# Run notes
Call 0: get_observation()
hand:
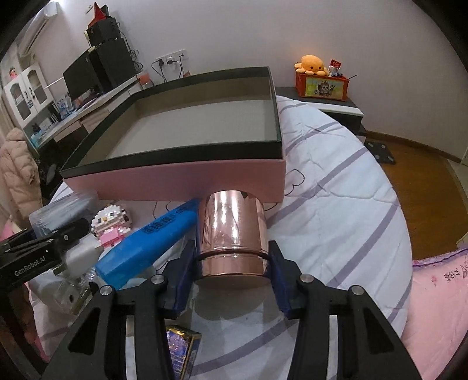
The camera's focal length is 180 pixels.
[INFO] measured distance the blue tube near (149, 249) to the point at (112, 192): 4.5 inches
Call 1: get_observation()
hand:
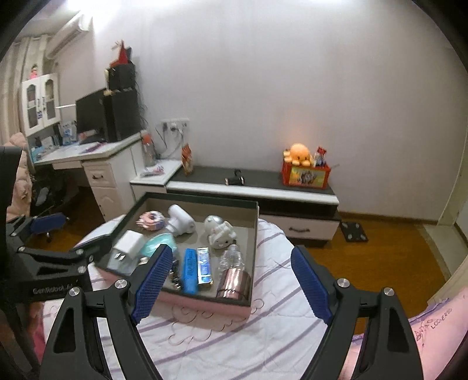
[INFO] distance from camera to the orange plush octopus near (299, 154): 43.2 inches
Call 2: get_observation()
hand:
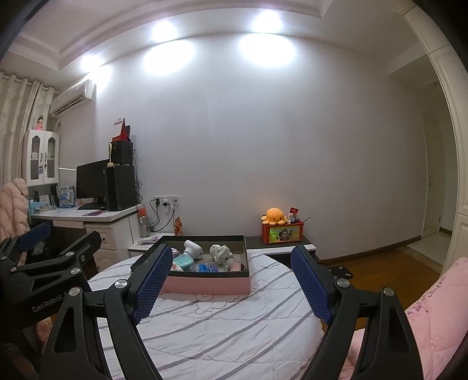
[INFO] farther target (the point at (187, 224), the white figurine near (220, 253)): The point at (187, 224)
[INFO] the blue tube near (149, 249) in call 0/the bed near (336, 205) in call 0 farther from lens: The bed
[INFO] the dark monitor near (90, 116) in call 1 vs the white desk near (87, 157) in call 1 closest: The white desk
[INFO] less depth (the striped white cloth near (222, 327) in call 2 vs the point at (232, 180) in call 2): The striped white cloth near (222, 327) in call 2
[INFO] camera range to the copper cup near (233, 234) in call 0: 3.7 inches
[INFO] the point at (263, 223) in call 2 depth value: 55.3 inches
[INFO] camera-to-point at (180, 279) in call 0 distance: 3.0 inches
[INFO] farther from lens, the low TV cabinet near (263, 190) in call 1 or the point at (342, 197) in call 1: The point at (342, 197) in call 1
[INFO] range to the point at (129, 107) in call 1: 41.8 inches
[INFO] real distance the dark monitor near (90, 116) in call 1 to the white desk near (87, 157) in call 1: 23.0 inches
